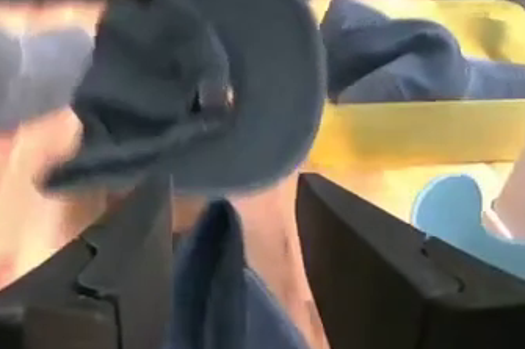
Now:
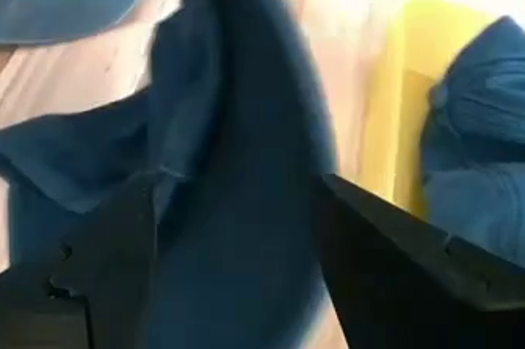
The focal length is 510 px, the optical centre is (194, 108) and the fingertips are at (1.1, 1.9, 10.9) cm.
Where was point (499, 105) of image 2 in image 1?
[358, 35]
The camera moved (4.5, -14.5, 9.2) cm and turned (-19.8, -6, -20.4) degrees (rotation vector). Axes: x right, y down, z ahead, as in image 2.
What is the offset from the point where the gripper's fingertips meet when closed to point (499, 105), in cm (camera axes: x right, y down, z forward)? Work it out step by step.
Match in image 1: (358, 35)
Lens distortion: small
Corrected for the turn = (358, 35) rotated by (19.8, 6, 20.4) degrees = (490, -81)
Parallax in y = -81 - 105 = -186 px
Pixels from centre = -81 - 108 = -189 px
Depth = (focal length * move down - pixels from centre * move ahead) / parallax = (510 * (-14.5) - (-189) * 9.2) / (-186) = (-7395 - (-1738.8)) / (-186) = -5656.2 / (-186) = 30.4 cm
Right of the camera = (x - centre x) * depth / focal length = (499 - 194) * 30.4 / 510 = 18.2 cm
Down from the camera = (y - centre y) * depth / focal length = (105 - 108) * 30.4 / 510 = -0.2 cm
Offset = (right, down, depth) - fingertips = (18.2, -0.2, 30.4) - (1.1, 1.9, 10.9) = (17.1, -2.1, 19.5) cm
Between the fingers? no
